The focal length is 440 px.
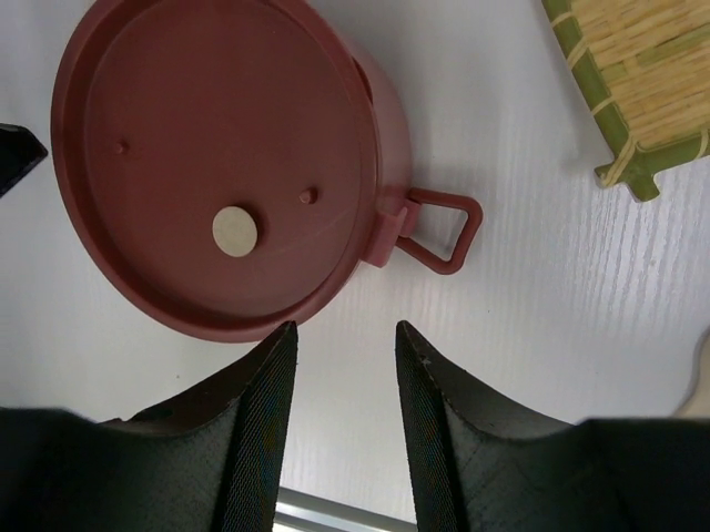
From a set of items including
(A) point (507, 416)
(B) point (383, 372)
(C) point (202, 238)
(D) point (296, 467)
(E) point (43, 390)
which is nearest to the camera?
(A) point (507, 416)

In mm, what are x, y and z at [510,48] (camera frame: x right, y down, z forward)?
(68, -96, 187)

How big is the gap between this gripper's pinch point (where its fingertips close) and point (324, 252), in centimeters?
3.5

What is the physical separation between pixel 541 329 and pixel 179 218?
17.8cm

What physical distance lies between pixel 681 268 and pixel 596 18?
11.2cm

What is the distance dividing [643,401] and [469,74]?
17.6 centimetres

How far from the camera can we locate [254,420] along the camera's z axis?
0.08 meters

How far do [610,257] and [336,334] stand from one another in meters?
0.14

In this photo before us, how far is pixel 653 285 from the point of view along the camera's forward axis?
0.636 ft

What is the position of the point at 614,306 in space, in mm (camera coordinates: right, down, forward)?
(121, 17, 201)

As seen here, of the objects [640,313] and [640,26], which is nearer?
[640,26]

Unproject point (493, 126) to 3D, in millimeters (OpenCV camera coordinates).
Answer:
(63, -65, 197)

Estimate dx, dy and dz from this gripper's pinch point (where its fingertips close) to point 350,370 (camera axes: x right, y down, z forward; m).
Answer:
(0.001, 0.039, 0.104)

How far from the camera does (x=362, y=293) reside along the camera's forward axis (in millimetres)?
238

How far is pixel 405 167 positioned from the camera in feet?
0.65

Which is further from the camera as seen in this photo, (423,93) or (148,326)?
(148,326)

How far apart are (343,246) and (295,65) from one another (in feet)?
0.22

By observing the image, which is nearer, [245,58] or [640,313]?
[245,58]

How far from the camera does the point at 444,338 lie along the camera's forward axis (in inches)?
9.08

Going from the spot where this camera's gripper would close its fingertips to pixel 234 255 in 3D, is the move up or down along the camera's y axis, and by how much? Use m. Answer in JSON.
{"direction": "up", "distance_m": 0.026}

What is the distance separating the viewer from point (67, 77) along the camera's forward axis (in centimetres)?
17.5

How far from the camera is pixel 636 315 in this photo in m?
0.20

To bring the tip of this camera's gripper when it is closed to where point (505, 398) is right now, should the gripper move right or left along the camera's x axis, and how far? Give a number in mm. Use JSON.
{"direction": "right", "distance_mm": 34}

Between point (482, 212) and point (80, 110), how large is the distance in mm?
183

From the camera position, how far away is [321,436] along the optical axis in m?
0.27

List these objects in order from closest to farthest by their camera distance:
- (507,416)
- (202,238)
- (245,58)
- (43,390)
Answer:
(507,416), (245,58), (202,238), (43,390)

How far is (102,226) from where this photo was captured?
7.77 inches
